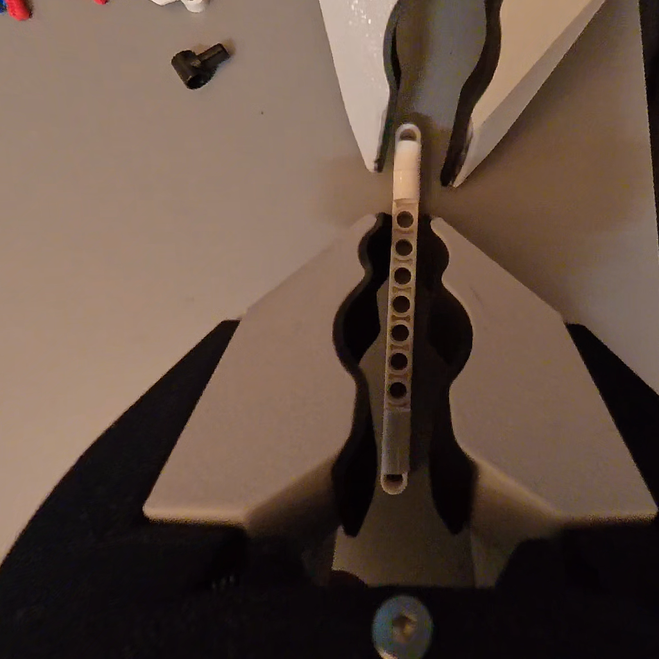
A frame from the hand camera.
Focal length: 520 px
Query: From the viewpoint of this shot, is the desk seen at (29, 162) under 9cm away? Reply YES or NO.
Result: NO
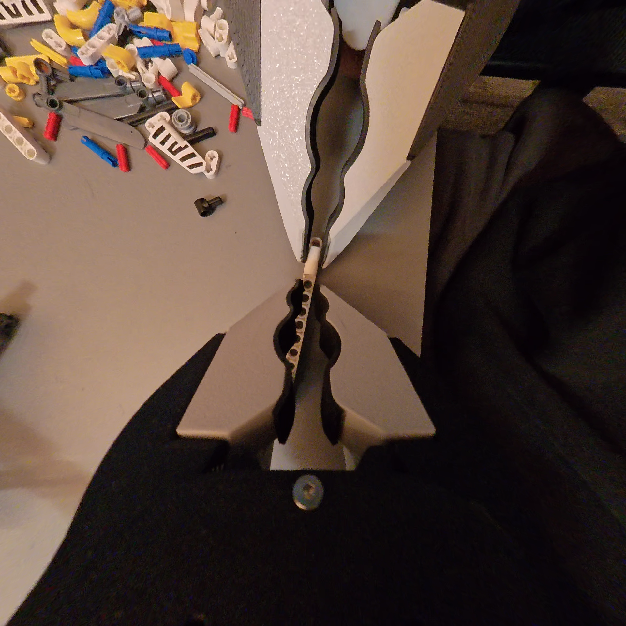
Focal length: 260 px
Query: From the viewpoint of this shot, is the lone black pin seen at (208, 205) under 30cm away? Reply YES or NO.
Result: YES
